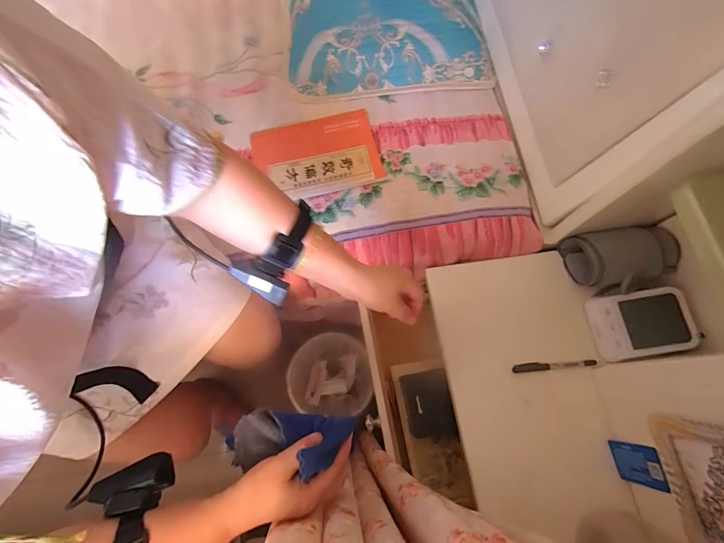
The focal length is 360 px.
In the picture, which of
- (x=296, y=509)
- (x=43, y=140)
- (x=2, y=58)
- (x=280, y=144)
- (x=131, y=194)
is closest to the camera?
(x=2, y=58)

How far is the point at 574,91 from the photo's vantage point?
0.540m

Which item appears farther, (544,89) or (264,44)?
(264,44)

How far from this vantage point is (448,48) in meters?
0.696

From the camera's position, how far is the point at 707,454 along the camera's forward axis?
38.7cm

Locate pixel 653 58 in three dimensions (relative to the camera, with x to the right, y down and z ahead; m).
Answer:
(0.361, -0.264, 0.446)

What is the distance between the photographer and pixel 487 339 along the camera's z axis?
0.636 m

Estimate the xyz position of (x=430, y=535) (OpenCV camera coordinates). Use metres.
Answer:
(0.057, 0.218, 0.299)

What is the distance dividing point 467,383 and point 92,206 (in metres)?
0.589

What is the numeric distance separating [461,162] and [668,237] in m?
0.345

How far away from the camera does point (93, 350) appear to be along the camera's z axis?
0.470m

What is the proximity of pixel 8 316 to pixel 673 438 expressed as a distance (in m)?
0.649

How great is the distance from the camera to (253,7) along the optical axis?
0.777m

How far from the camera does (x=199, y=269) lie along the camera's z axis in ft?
1.663

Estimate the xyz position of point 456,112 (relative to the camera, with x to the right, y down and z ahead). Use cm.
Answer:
(17.9, -30.1, 67.8)

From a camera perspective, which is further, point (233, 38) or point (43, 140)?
point (233, 38)

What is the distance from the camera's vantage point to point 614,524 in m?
0.449

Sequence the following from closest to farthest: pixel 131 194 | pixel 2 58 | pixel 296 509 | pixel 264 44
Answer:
pixel 2 58
pixel 131 194
pixel 296 509
pixel 264 44

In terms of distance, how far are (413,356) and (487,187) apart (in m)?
0.330

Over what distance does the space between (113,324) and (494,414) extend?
1.943ft

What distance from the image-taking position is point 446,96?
2.270ft

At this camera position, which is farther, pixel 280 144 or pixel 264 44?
pixel 264 44

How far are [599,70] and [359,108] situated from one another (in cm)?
38.4
